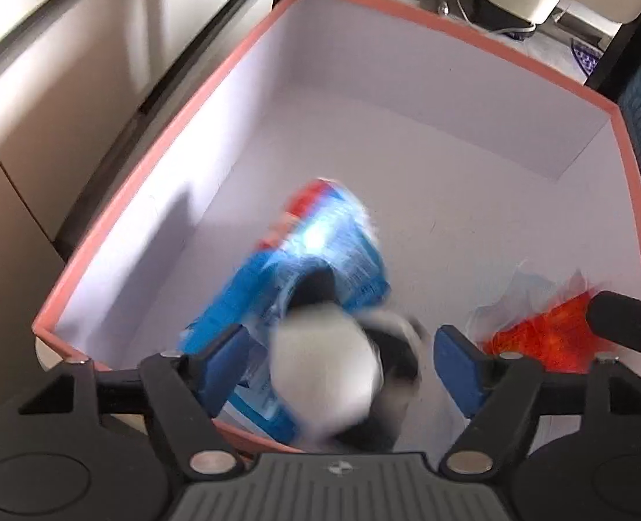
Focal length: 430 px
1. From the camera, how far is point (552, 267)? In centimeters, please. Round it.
around 37 cm
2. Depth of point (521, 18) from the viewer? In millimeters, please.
around 1260 mm
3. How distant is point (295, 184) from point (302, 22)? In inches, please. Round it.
around 6 in
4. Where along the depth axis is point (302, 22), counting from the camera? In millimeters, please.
around 356 mm
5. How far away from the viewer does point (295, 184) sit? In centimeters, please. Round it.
around 36 cm
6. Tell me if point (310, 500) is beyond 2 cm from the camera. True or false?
true
